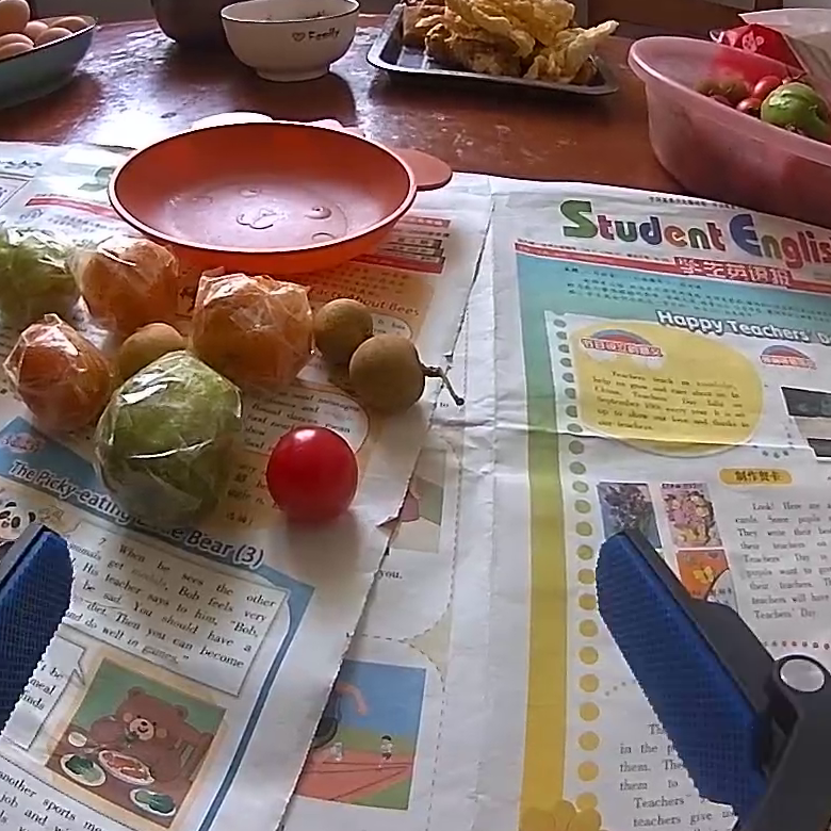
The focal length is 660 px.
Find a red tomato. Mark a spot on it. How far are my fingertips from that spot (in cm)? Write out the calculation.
Where the fingertips would meet: at (338, 536), depth ≈ 12.9 cm
Red tomato: at (310, 470), depth ≈ 18.3 cm
Forward = object depth − fingertip depth = 18.3 − 12.9 = 5.4 cm
Right of the fingertips ≈ -0.7 cm
Down from the fingertips ≈ -0.4 cm
Total distance = √(forward² + right² + down²) = √(5.4² + (-0.7)² + (-0.4)²) = 5.5 cm
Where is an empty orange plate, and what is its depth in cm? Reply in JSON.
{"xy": [259, 201], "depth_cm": 33.6}
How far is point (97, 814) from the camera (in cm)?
12.6
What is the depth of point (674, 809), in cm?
12.1
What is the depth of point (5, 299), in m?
0.250
